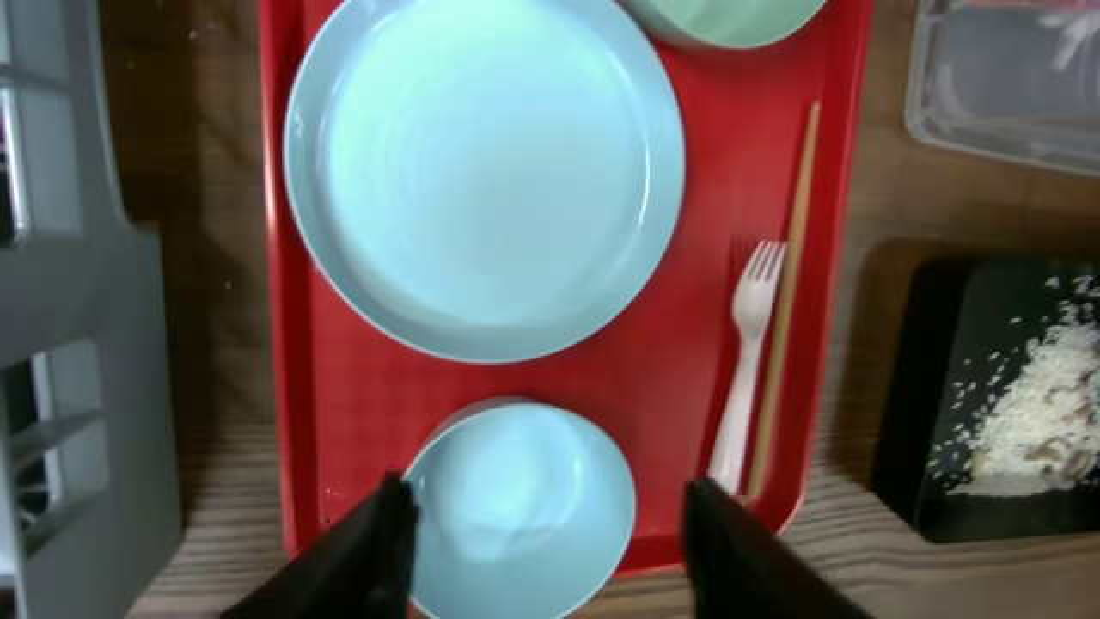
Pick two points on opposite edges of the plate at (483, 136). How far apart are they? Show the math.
True size ~ 18.4 cm
Edge pixels: (287, 181), (683, 181)
Apparent size = 683 - 287 = 396 px
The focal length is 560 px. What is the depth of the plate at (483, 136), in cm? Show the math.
Depth = focal length * true size / apparent size = 560 * 18.4 / 396 = 26.0 cm
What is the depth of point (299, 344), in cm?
26.6
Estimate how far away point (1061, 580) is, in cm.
45.0
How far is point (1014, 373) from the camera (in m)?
0.392
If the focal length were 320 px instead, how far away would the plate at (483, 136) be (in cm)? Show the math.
Depth = focal length * true size / apparent size = 320 * 18.4 / 396 = 14.9 cm
